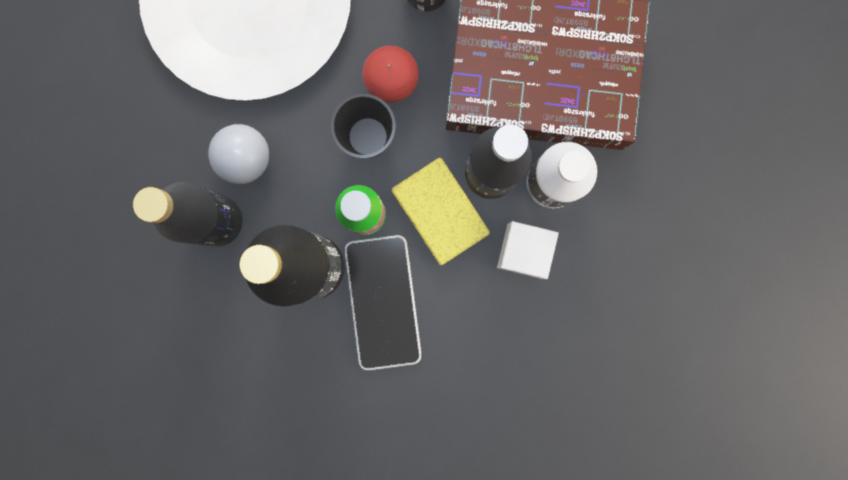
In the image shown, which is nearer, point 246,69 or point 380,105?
point 380,105

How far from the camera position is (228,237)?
92.9 cm

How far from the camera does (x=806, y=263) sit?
0.96 metres

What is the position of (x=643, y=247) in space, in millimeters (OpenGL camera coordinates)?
(253, -9, -960)

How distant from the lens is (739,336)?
0.95 meters

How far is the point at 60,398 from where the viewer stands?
0.96 m

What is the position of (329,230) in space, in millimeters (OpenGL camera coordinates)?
(-109, 11, -962)

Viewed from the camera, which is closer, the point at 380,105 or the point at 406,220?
the point at 380,105

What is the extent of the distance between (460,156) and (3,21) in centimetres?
55.8

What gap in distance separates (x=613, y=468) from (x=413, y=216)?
36.8 cm

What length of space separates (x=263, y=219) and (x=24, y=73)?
32.9 centimetres

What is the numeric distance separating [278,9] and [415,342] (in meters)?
0.42

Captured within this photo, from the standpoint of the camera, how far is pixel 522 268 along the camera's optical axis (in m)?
0.91

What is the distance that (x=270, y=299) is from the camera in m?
0.76

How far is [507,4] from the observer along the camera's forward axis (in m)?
0.91

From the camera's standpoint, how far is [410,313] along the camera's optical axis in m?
0.95
